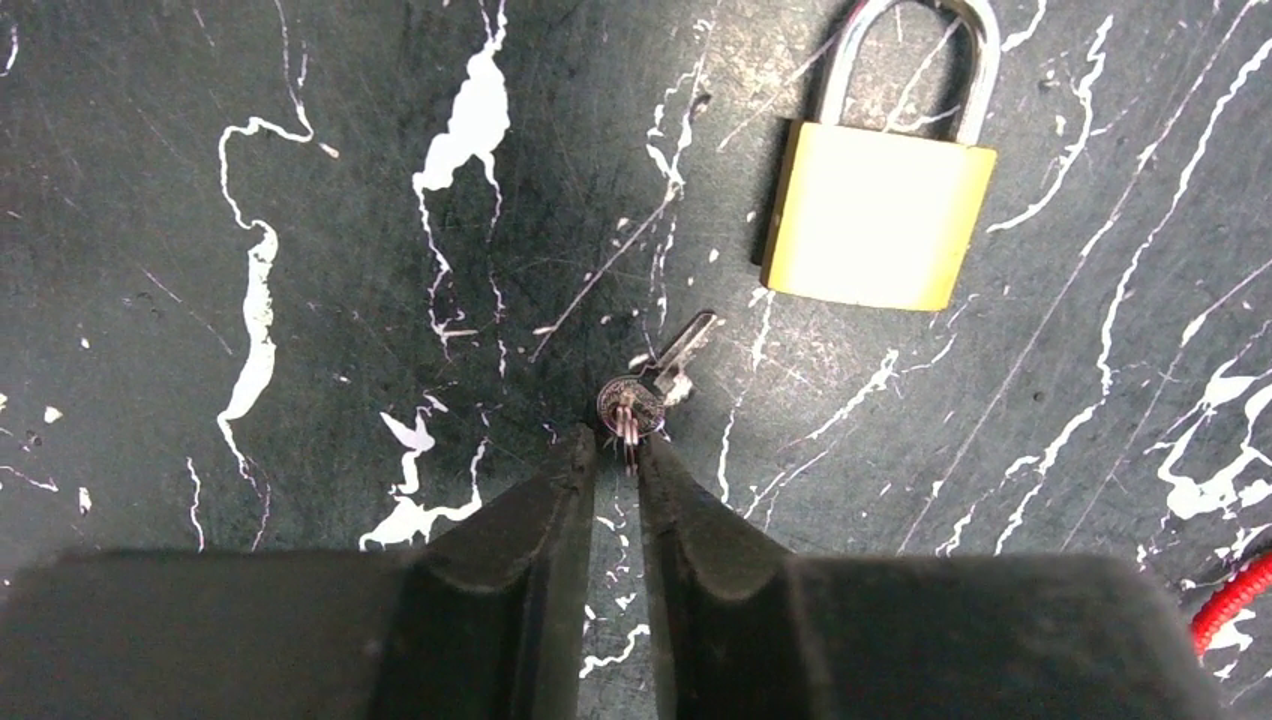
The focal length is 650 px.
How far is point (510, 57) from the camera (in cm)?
11.7
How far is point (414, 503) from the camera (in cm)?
15.8
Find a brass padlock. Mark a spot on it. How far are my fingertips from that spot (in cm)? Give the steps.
Where the fingertips would meet: pixel (614, 443), depth ≈ 14.9 cm
Brass padlock: pixel (881, 194), depth ≈ 11.5 cm
Ahead = object depth − fingertip depth = 11.5 − 14.9 = -3.4 cm
Right of the fingertips ≈ 4.8 cm
Down from the fingertips ≈ -4.8 cm
Distance = √(ahead² + right² + down²) = √((-3.4)² + 4.8² + (-4.8)²) = 7.6 cm
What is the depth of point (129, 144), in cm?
12.3
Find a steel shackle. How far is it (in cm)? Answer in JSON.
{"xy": [828, 101], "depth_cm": 11.4}
